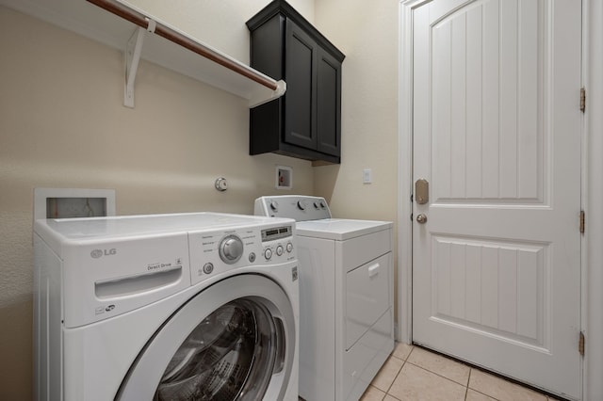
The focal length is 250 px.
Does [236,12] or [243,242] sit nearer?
[243,242]

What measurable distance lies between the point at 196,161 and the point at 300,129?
635mm

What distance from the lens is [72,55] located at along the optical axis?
3.12 ft

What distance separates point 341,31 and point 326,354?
87.1 inches

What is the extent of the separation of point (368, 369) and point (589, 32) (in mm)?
1887

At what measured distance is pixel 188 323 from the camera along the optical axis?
1.90ft

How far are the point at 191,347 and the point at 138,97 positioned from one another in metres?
1.06

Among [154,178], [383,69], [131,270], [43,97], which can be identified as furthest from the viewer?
[383,69]

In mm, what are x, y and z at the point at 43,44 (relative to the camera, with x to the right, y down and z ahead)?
(-923, -558, 893)

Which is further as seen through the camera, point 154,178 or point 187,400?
point 154,178

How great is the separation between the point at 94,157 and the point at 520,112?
6.61 feet

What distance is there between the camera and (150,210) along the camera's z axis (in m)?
1.15

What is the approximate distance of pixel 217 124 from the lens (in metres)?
1.42

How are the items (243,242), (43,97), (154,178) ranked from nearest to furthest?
(243,242), (43,97), (154,178)

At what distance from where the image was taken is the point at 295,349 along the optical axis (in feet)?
2.93

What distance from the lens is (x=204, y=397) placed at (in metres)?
0.77

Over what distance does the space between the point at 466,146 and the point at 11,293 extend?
213 centimetres

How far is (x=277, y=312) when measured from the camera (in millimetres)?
824

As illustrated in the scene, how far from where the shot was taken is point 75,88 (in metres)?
0.96

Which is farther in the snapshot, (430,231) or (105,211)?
(430,231)

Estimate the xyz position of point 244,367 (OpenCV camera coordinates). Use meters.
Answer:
(-0.19, 0.57, 0.84)

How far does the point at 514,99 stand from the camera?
131 centimetres

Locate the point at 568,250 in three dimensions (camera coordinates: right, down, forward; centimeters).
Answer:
(127, 24, 119)
